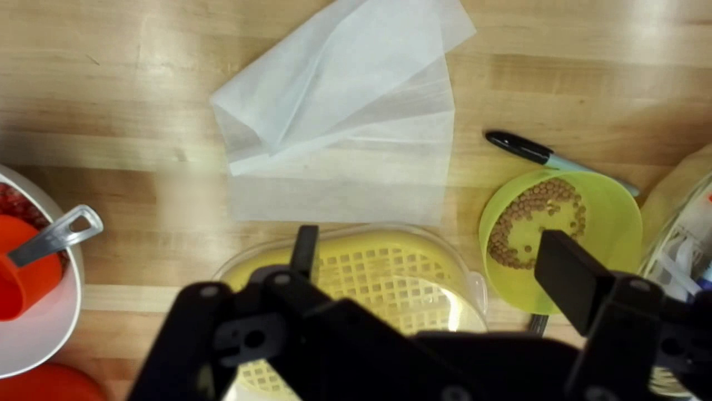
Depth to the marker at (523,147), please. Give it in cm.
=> Roughly 32.2 cm.
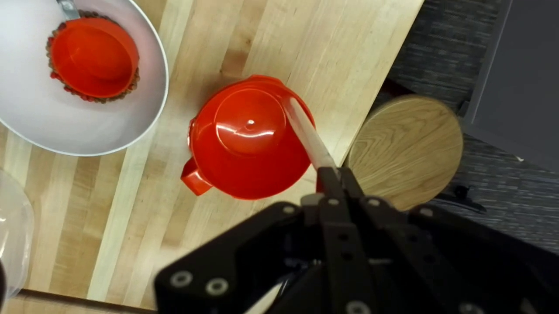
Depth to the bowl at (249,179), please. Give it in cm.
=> Roughly 41.7 cm.
